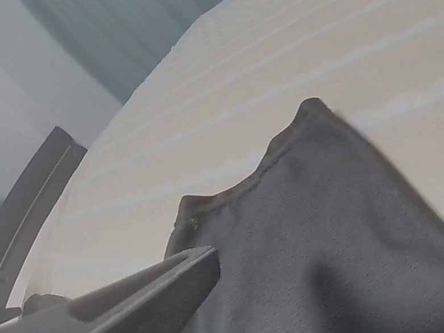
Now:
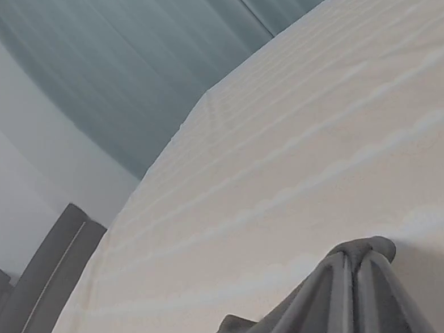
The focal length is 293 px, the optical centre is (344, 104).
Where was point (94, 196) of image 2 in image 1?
[80, 119]
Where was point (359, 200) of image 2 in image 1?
[345, 91]
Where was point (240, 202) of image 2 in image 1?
[228, 102]
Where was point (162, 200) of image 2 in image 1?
[149, 111]
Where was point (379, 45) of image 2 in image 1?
out of view
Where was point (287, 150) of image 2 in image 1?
[279, 56]
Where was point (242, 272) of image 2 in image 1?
[224, 159]
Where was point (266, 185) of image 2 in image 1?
[255, 86]
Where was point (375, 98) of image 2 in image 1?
[371, 11]
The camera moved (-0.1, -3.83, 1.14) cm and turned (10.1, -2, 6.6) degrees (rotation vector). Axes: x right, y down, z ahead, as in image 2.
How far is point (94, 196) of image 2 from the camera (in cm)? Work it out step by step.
In image 1: (80, 119)
Lens distortion: too large to triangulate
Depth by eye ≈ 163.8 cm
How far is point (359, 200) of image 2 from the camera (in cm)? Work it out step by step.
In image 1: (345, 91)
Lens distortion: small
Without the rotation = (345, 91) rotated by (-10.1, 2, -6.6) degrees = (357, 142)
Disparity in y = 142 - 200 = -58 px
Pixels from centre = 142 - 104 = 38 px
Depth = (focal length * move down - pixels from centre * move ahead) / disparity = (293 * (-3.83) - 38 * 1.14) / (-58) = (-1122.19 - 43.32) / (-58) = -1165.51 / (-58) = 20.1 cm
